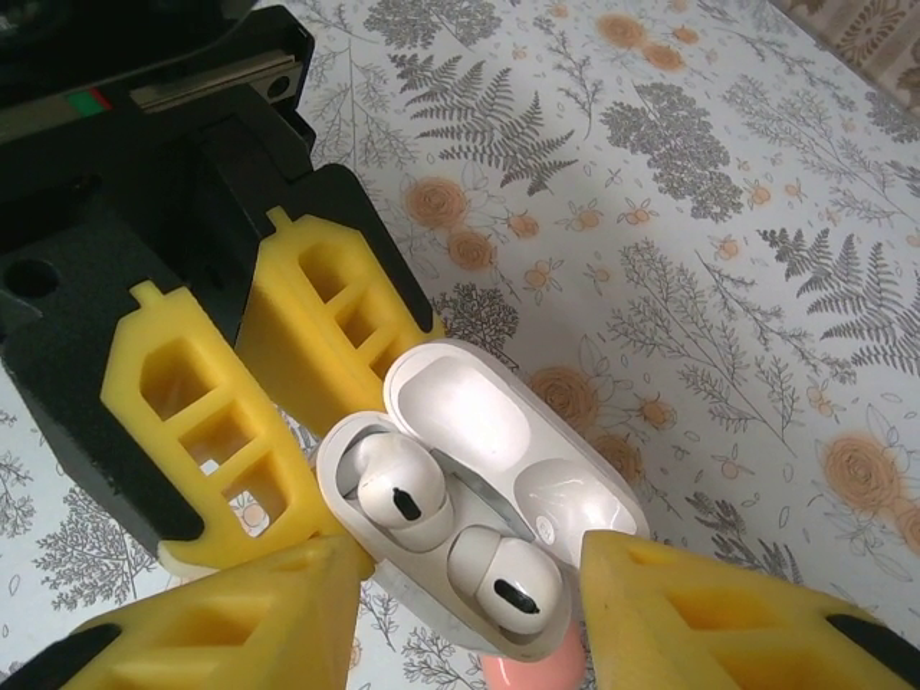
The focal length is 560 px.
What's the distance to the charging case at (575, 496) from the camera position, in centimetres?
10.6cm

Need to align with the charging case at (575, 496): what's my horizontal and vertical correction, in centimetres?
2.0cm right, 0.1cm up

